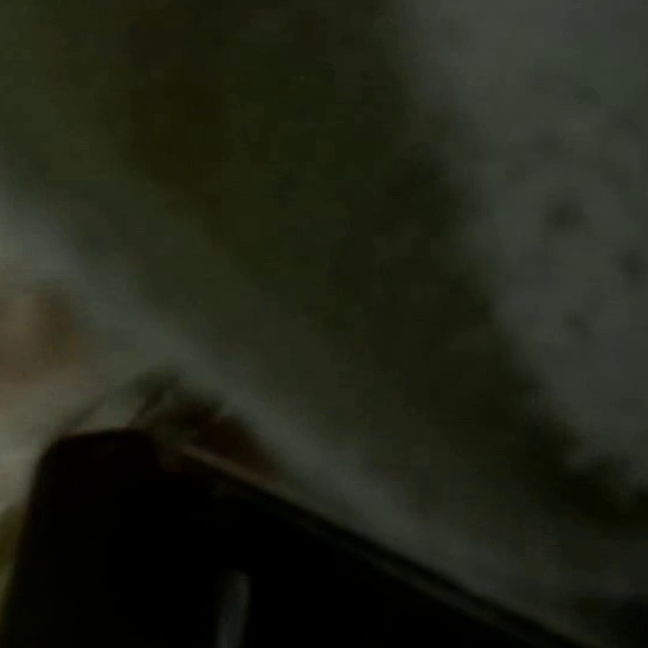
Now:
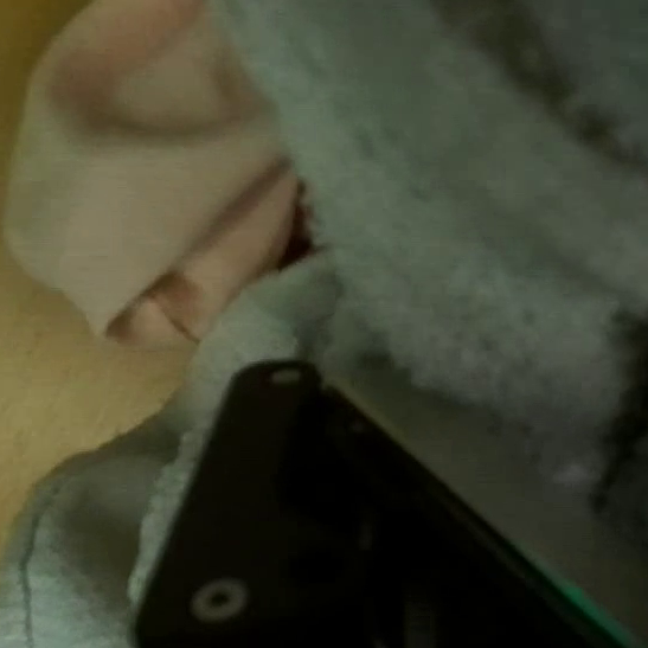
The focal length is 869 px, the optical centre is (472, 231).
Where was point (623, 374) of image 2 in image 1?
moved
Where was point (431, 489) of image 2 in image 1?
on the gripper
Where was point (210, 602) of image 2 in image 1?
on the gripper
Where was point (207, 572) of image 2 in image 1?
on the gripper
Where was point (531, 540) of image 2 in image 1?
on the gripper
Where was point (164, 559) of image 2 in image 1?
on the gripper
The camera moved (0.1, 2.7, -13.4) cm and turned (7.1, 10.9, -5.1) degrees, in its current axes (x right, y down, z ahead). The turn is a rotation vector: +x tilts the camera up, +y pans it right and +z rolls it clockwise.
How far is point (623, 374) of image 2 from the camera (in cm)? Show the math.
In image 1: it moved, so can't triangulate
Depth by eye ≈ 9.9 cm
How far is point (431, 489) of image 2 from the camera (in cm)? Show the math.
In image 1: it moves with the camera, so can't triangulate
Depth by eye ≈ 9.8 cm
